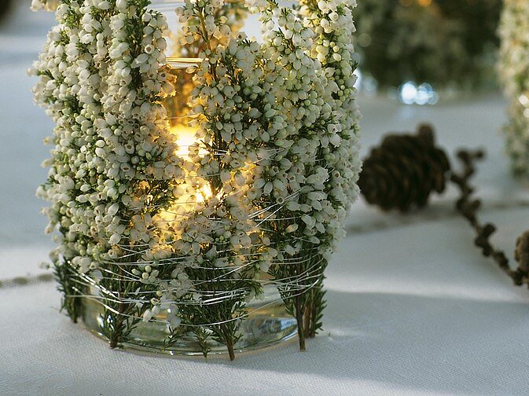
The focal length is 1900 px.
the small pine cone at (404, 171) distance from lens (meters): 0.524
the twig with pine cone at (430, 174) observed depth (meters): 0.527
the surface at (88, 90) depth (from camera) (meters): 0.433
